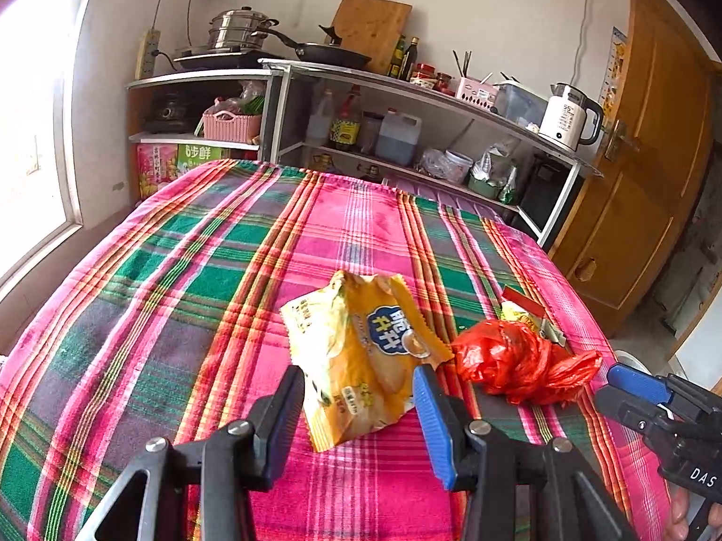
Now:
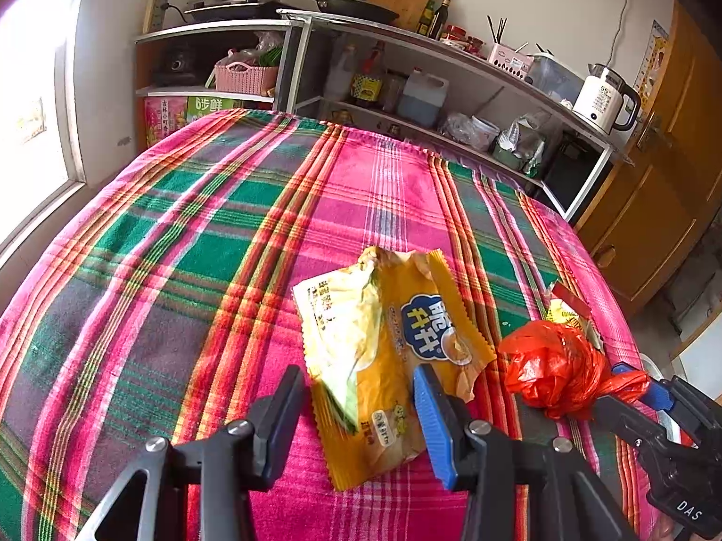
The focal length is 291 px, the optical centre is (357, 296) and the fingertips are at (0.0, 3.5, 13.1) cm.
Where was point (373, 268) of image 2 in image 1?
[340, 285]
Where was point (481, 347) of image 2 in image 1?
[437, 344]
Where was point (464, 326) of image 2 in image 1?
[421, 328]
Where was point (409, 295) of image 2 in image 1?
[373, 307]
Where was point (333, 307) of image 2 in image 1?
[311, 316]
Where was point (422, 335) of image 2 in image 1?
[385, 336]
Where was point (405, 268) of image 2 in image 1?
[368, 287]
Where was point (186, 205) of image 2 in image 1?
[190, 243]
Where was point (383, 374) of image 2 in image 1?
[349, 359]
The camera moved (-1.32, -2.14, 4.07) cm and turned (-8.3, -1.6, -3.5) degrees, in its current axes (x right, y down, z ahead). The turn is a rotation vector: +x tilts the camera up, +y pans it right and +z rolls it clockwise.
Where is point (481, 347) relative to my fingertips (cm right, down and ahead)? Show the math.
In image 1: (437, 344)
Lens distortion: too large to triangulate
Estimated depth ≈ 15.5 cm
Right of the camera ≈ 7.1 cm
Down from the camera ≈ 2.9 cm
From the fingertips = (right, down, depth) − fingertips = (7.1, 2.9, 15.5) − (0.0, 3.5, 13.1) = (7.1, -0.6, 2.4) cm
Between the fingers? no
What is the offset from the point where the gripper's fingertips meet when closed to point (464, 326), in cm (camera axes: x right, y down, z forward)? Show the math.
In image 1: (421, 328)
Lens distortion: too large to triangulate
Estimated depth ≈ 15.7 cm
Right of the camera ≈ 6.1 cm
Down from the camera ≈ 1.7 cm
From the fingertips = (right, down, depth) − fingertips = (6.1, 1.7, 15.7) − (0.0, 3.5, 13.1) = (6.1, -1.8, 2.6) cm
Between the fingers? no
